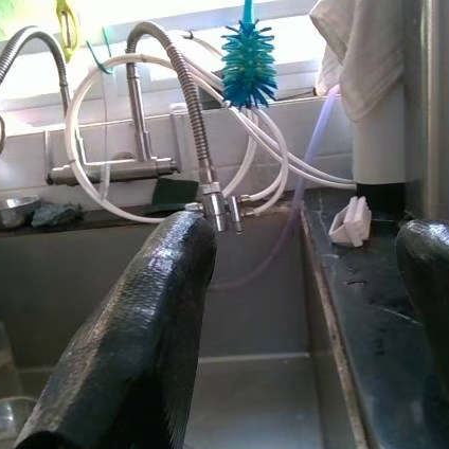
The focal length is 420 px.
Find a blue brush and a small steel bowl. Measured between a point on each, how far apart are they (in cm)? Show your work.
Blue brush: at (250, 83), depth ≈ 41.2 cm
Small steel bowl: at (7, 214), depth ≈ 58.4 cm
Gap in the image plane ≈ 35.7 cm
Depth gap = 58.4 − 41.2 = 17.2 cm
Straight-line distance = √(gap in the image plane² + depth gap²) = √(35.7² + 17.2²) = 39.6 cm
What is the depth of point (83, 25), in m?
0.559
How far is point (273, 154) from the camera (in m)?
0.492
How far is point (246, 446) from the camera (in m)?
0.446
